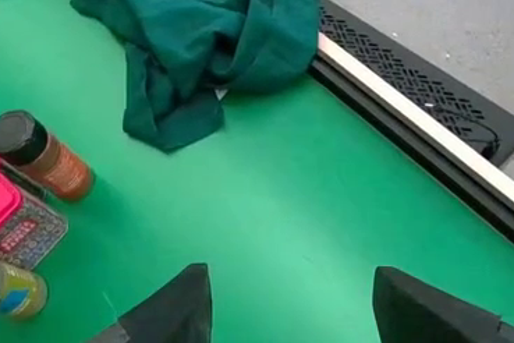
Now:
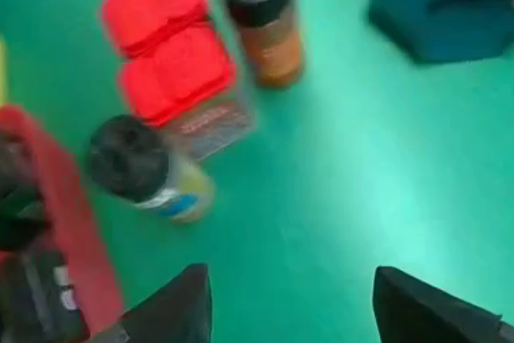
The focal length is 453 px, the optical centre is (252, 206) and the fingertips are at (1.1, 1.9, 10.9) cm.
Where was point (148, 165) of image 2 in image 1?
out of view
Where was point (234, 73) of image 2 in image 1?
[24, 195]
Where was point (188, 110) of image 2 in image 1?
out of view
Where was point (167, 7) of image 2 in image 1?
out of view
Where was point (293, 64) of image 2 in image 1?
[79, 179]
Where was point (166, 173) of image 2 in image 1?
out of view
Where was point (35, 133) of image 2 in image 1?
out of view
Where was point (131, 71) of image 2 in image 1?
out of view
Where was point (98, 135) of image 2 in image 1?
out of view
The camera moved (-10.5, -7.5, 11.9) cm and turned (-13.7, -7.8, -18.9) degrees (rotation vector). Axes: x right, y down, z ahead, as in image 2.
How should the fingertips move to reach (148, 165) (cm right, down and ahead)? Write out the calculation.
Match in image 1: out of view, so can't triangulate
Depth ≈ 23.6 cm
Right of the camera = (x - centre x) * depth / focal length = (148 - 252) * 23.6 / 453 = -5.4 cm
Down from the camera = (y - centre y) * depth / focal length = (165 - 206) * 23.6 / 453 = -2.1 cm
From the fingertips = (right, down, depth) - fingertips = (-5.4, -2.1, 23.6) - (1.1, 1.9, 10.9) = (-6.5, -4.0, 12.7) cm
Would closing now pinch that exact spot? no
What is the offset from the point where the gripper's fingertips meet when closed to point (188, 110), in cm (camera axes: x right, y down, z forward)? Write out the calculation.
Match in image 1: out of view, so can't triangulate
Depth ≈ 27.1 cm
Right of the camera = (x - centre x) * depth / focal length = (188 - 252) * 27.1 / 453 = -3.8 cm
Down from the camera = (y - centre y) * depth / focal length = (110 - 206) * 27.1 / 453 = -5.7 cm
From the fingertips = (right, down, depth) - fingertips = (-3.8, -5.7, 27.1) - (1.1, 1.9, 10.9) = (-4.9, -7.6, 16.2) cm
Would closing now pinch that exact spot? no
